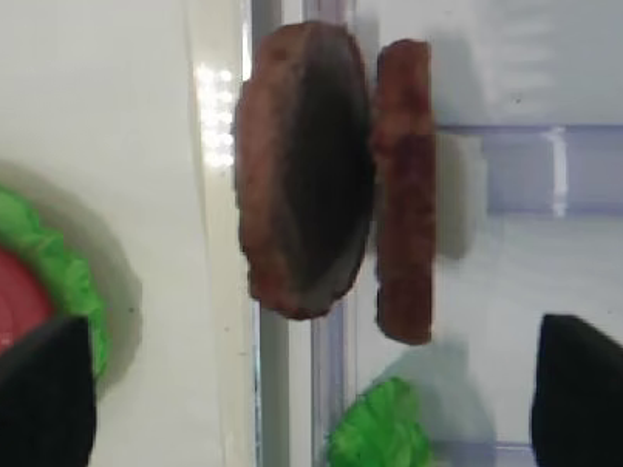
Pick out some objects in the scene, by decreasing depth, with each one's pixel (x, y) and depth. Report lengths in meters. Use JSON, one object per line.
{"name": "brown toy burger patty", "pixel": [305, 167], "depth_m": 0.210}
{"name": "brown toy burger patty", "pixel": [402, 138], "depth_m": 0.186}

